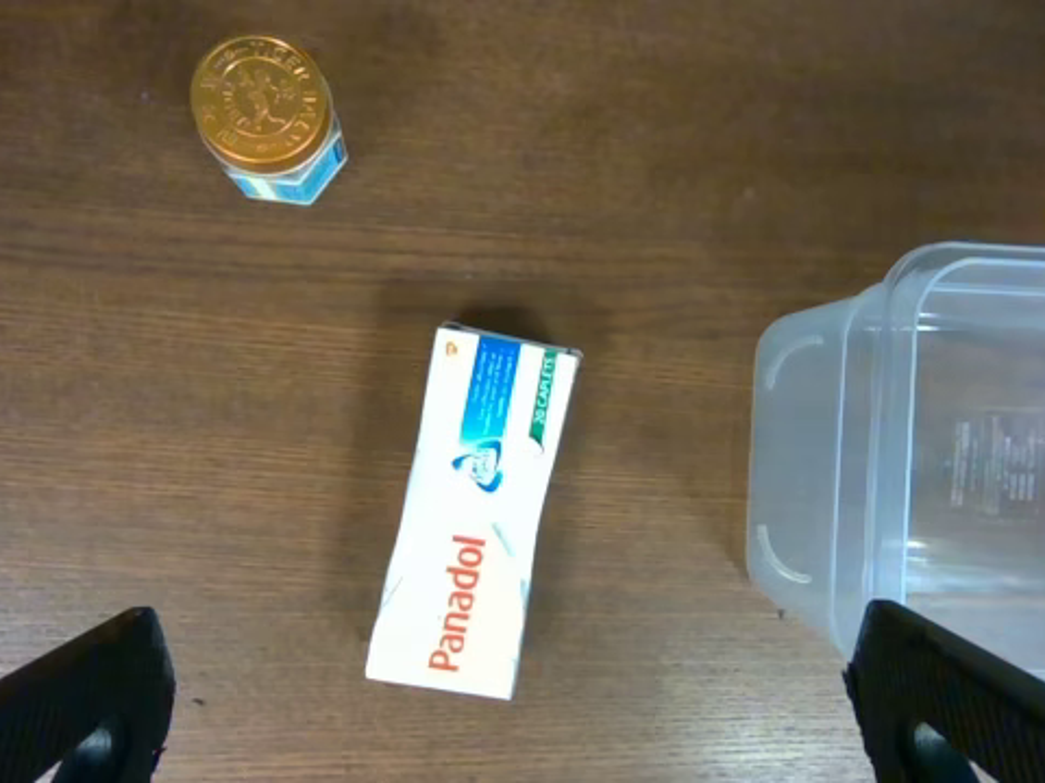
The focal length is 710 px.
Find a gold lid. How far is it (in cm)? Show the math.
Location: (262, 101)
Edges: (192, 104), (329, 104)
Span in pixels = 329 − 192 = 137 px
Real span ≈ 3.9 cm
Distance = focal length × real span ÷ span in pixels = 710 × 3.9 ÷ 137 = 20.2 cm
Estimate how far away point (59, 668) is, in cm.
7.4
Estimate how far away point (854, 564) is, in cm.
18.3
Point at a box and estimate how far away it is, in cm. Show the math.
Location: (451, 620)
Edges: (437, 687), (508, 338)
Span in pixels = √((508 − 437)² + (687 − 338)²) = 356 px
Real span ≈ 11.9 cm
Distance = focal length × real span ÷ span in pixels = 710 × 11.9 ÷ 356 = 23.7 cm
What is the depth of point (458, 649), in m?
0.235
